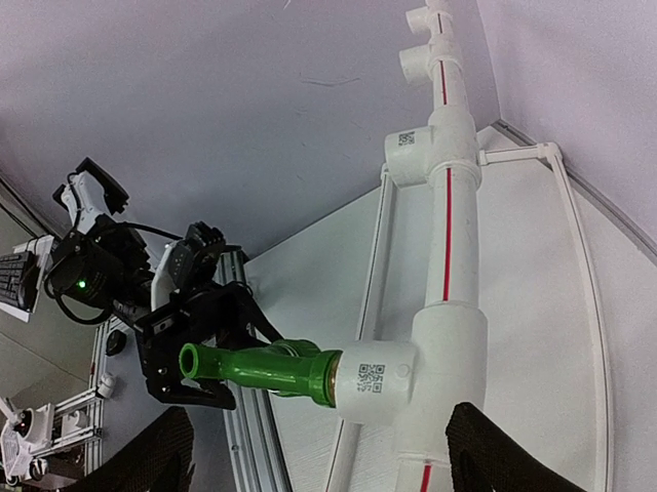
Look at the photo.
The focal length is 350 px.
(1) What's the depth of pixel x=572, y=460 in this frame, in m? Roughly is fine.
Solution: 0.32 meters
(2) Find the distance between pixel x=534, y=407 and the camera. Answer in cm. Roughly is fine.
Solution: 40 centimeters
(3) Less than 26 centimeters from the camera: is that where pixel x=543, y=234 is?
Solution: Nope
